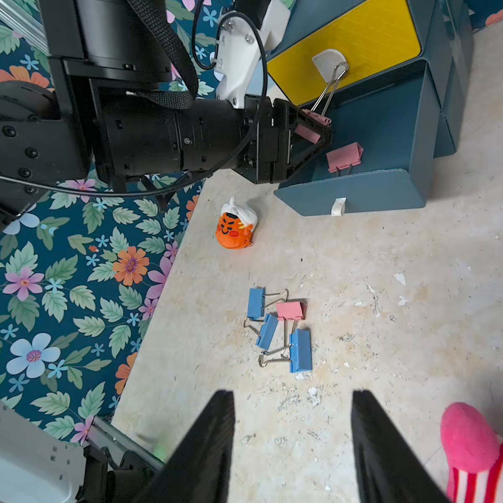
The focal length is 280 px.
1. Estimate the distance from the camera to the pink clip at (343, 158). A rough figure will do.
About 37 cm from the camera.
2. In the direction the fingers point, how far is the pink plush toy at (491, 474) ahead of the jaws? A rough figure will do.
Close to 5 cm.
3. To point the jaws dead-on at the pink plush toy at (491, 474), how much should they move horizontally and vertically in the gripper frame? A rough figure will do.
Jog 14 cm to the right and 13 cm down.
4. left or right of the gripper, the pink clip at (343, 158)?
Looks like right.
